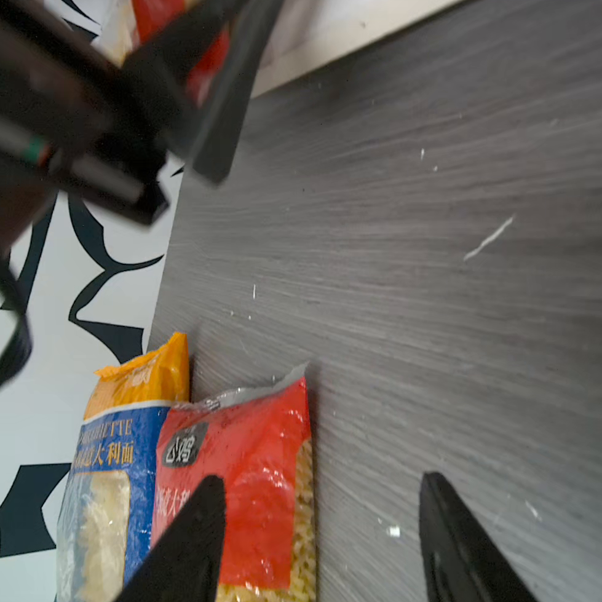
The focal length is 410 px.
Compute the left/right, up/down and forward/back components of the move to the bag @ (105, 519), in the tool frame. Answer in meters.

0.173 meters left, then 0.241 meters down, then 0.149 meters forward

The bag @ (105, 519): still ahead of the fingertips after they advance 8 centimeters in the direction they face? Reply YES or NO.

YES

